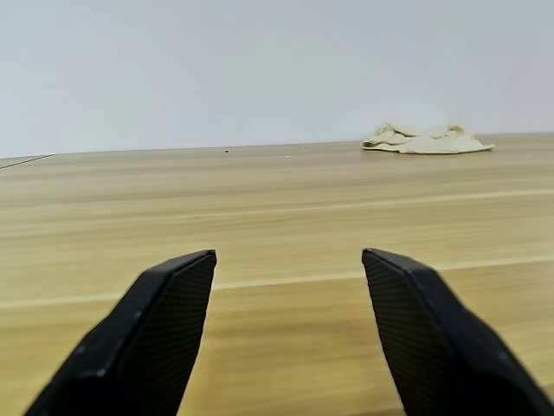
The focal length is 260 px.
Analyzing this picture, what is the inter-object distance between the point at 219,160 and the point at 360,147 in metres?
0.293

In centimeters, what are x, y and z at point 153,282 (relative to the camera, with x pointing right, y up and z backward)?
(-3.3, -1.5, -6.7)

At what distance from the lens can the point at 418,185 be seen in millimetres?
334

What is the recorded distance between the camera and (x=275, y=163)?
0.470 metres

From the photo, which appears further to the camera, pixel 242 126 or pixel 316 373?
pixel 242 126

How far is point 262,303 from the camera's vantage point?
14.9 cm

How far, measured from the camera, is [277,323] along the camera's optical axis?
135mm

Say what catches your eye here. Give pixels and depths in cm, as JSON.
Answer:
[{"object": "plain pale wall", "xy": [260, 61], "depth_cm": 50.0}, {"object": "cream cloth", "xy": [426, 139], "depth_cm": 52.9}]

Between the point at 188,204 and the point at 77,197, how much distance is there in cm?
15.7

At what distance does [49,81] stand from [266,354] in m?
0.668

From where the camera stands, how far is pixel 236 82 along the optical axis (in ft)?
1.684

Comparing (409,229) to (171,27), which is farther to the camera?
(171,27)

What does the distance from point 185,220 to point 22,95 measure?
0.535m

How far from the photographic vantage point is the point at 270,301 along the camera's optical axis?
15.0cm

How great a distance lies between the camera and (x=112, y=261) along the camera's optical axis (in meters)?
0.201

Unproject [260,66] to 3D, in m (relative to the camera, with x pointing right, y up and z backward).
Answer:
(-0.041, 0.304, -0.504)

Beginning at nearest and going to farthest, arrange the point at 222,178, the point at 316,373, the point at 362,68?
the point at 316,373 → the point at 222,178 → the point at 362,68

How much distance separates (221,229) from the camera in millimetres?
242
